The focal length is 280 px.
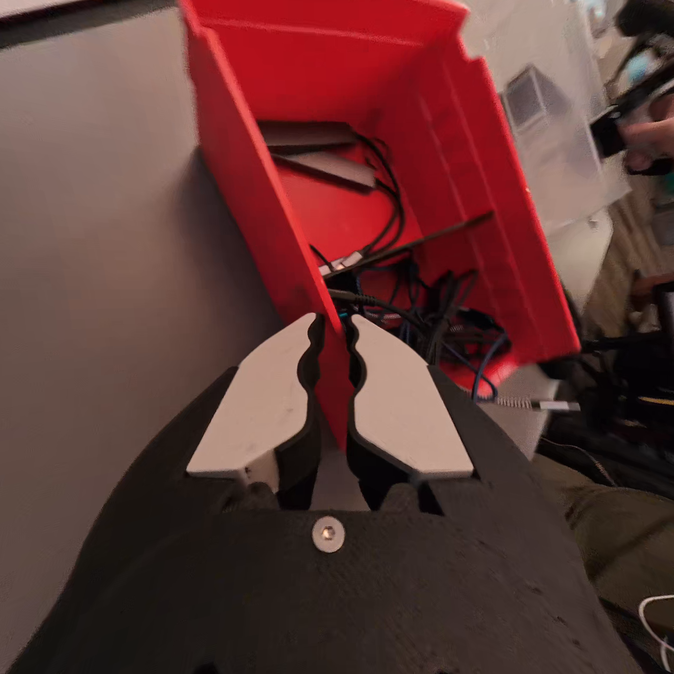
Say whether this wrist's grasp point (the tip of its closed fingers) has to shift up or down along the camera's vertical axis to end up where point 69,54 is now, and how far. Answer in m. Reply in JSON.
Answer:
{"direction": "up", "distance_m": 0.165}

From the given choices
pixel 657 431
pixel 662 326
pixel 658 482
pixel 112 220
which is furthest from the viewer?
pixel 657 431

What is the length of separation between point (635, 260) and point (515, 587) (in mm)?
3964

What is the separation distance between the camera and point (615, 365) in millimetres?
1598

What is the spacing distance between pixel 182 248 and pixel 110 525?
182 mm

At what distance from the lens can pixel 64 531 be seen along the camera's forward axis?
15.2 centimetres

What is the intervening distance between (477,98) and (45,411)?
35.7cm

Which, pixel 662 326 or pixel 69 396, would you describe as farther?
pixel 662 326

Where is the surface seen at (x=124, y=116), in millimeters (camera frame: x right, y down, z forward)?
(-139, -145, 186)

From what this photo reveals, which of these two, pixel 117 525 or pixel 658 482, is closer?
pixel 117 525

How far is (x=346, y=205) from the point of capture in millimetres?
260

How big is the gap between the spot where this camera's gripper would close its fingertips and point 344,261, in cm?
10.5

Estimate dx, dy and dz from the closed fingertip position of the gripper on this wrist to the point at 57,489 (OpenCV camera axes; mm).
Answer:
(-151, 91, 9)

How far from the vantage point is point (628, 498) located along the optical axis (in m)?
0.388

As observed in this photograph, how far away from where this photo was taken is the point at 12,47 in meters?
0.162

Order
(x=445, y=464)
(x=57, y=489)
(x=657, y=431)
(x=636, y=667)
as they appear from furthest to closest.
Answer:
(x=657, y=431), (x=57, y=489), (x=445, y=464), (x=636, y=667)

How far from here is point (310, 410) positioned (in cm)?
7.9

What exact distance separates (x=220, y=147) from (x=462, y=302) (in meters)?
0.209

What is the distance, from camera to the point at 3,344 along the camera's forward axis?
0.486 ft

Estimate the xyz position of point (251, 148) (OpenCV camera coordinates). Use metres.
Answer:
(-0.038, -0.085, 0.127)

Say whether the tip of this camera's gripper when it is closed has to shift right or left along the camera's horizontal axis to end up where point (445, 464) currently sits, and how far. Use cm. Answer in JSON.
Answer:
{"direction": "right", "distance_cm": 2.5}

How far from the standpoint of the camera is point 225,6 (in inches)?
5.25

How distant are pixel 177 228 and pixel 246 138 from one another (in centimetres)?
9.7

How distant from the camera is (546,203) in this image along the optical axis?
308mm

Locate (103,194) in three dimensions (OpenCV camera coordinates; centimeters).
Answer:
(-14.5, -8.9, 17.6)

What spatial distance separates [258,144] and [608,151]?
1.587 feet
